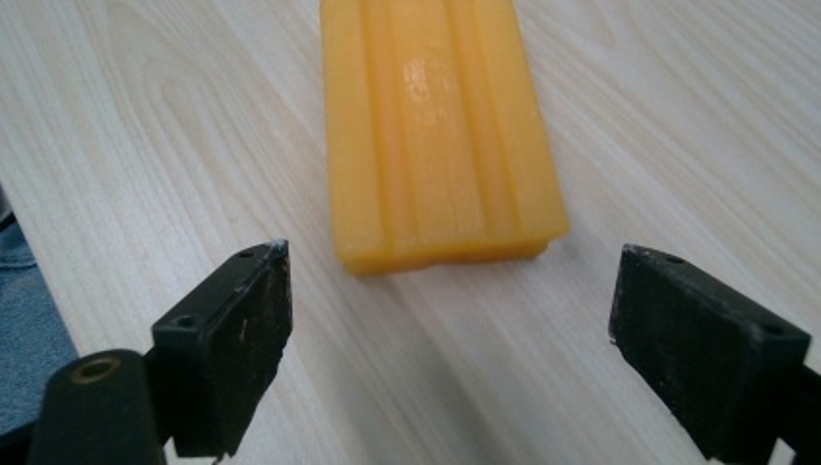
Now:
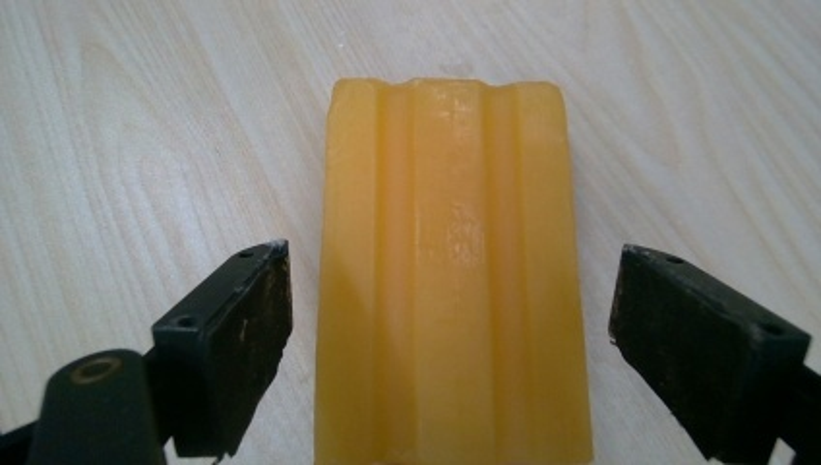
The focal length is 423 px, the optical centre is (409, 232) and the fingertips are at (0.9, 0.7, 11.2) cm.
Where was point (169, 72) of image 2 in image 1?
[182, 17]
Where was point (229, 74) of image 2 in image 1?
[233, 15]
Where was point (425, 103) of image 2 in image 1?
out of view
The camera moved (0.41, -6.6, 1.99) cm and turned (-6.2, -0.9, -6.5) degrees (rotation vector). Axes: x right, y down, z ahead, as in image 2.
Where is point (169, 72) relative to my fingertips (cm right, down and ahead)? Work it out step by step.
Match in image 1: (182, 17)
Lens distortion: small
Corrected for the turn = (182, 17) rotated by (6.2, 0.9, 6.5) degrees = (205, -68)
Parallax in y = -68 - 72 = -140 px
Pixels from centre = -68 - 232 = -300 px
Depth = (focal length * move down - pixels from centre * move ahead) / parallax = (423 * (-6.6) - (-300) * 1.99) / (-140) = (-2791.8 - (-597)) / (-140) = -2194.8 / (-140) = 15.7 cm
Right of the camera = (x - centre x) * depth / focal length = (169 - 409) * 15.7 / 423 = -8.9 cm
Down from the camera = (y - centre y) * depth / focal length = (72 - 232) * 15.7 / 423 = -5.9 cm
Offset = (right, down, depth) - fingertips = (-8.9, -5.9, 15.7) - (0.9, 0.7, 11.2) = (-9.8, -6.6, 4.5) cm
Between the fingers? no
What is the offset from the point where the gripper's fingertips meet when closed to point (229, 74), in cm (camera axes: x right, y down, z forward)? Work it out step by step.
Match in image 1: (233, 15)
Lens distortion: small
Corrected for the turn = (233, 15) rotated by (6.2, 0.9, 6.5) degrees = (259, -65)
Parallax in y = -65 - 74 = -139 px
Pixels from centre = -65 - 232 = -297 px
Depth = (focal length * move down - pixels from centre * move ahead) / parallax = (423 * (-6.6) - (-297) * 1.99) / (-139) = (-2791.8 - (-591.03)) / (-139) = -2200.77 / (-139) = 15.8 cm
Right of the camera = (x - centre x) * depth / focal length = (229 - 409) * 15.8 / 423 = -6.7 cm
Down from the camera = (y - centre y) * depth / focal length = (74 - 232) * 15.8 / 423 = -5.9 cm
Offset = (right, down, depth) - fingertips = (-6.7, -5.9, 15.8) - (0.9, 0.7, 11.2) = (-7.6, -6.6, 4.6) cm
Between the fingers? no
